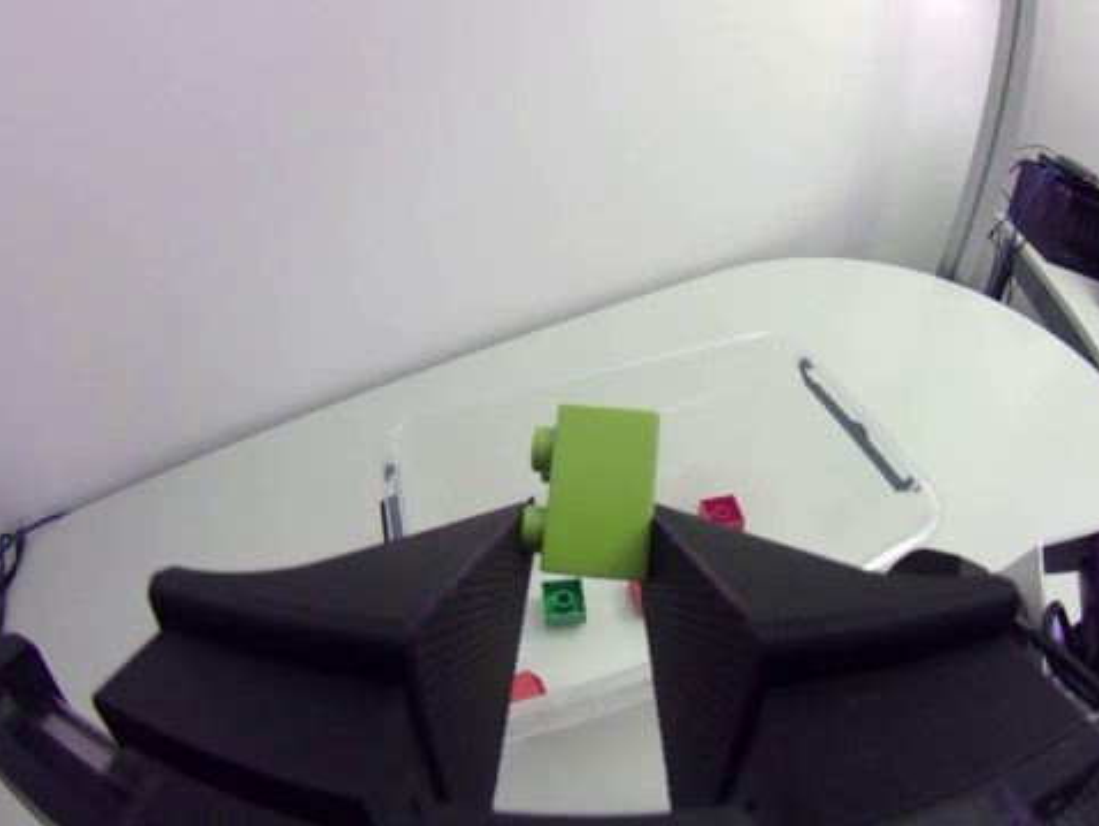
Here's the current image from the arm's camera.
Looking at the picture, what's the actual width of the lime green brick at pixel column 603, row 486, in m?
0.020 m.

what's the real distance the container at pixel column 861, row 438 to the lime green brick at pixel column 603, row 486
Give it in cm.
26.8 cm.

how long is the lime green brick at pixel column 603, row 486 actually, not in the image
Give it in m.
0.032 m.

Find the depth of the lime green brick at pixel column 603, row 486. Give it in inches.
3.7 in.

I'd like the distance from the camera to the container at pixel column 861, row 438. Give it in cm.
29.7 cm.

